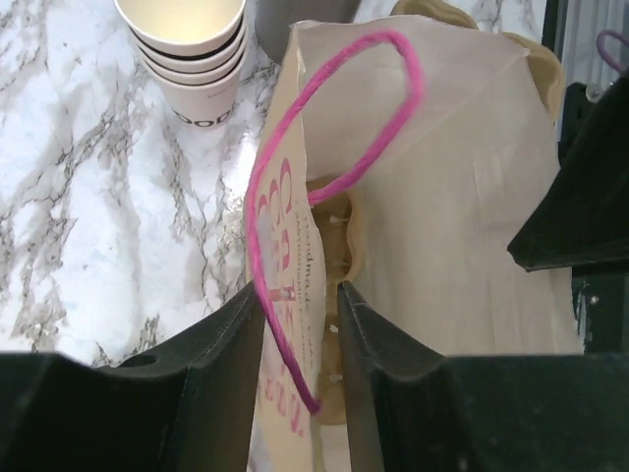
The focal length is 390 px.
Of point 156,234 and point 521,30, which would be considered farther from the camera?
point 521,30

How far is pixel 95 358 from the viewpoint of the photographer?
1.159 ft

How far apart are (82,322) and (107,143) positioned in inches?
6.93

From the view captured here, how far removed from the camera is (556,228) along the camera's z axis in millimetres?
154

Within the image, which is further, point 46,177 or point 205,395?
point 46,177

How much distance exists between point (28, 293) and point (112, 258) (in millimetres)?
77

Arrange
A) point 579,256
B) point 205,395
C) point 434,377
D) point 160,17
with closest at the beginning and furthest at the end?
point 434,377, point 205,395, point 579,256, point 160,17

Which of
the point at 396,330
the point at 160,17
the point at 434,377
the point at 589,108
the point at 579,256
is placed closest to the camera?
the point at 434,377

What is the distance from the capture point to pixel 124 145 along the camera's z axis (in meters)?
0.386

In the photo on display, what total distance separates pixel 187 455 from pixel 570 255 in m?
0.149

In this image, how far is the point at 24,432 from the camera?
31 mm

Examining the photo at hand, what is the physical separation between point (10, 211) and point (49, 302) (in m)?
0.093

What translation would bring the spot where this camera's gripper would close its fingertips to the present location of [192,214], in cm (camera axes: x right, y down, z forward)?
(-12.0, -4.5, 24.1)

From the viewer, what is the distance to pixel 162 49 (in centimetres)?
25.5

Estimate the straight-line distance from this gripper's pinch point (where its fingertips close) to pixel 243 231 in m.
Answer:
0.261

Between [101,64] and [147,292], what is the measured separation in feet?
0.787

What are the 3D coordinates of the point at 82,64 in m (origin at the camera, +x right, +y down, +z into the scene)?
(-0.240, -0.180, 0.389)

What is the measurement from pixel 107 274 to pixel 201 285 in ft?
0.290

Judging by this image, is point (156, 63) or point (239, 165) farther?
point (239, 165)

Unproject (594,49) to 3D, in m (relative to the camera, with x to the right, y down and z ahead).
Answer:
(0.387, -0.267, 0.533)

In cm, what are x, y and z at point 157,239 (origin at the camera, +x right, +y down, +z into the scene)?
(-15.8, -0.1, 38.0)

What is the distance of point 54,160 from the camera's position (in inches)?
14.57

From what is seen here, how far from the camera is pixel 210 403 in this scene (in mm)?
68

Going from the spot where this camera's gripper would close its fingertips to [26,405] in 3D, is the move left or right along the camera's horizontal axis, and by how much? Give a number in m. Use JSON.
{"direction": "left", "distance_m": 0.018}

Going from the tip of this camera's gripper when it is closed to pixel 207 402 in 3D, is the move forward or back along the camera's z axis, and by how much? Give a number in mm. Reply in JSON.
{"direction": "back", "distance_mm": 84}

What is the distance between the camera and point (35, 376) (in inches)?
1.31

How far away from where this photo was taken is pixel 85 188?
37.3 cm
